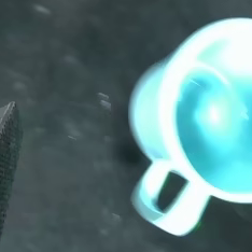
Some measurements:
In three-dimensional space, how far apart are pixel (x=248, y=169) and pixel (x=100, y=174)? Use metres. 0.101 m
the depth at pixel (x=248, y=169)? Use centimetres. 17.1 cm
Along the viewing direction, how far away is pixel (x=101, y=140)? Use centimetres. 23.6 cm
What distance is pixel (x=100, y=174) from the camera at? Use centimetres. 23.5 cm
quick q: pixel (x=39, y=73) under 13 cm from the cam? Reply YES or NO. NO
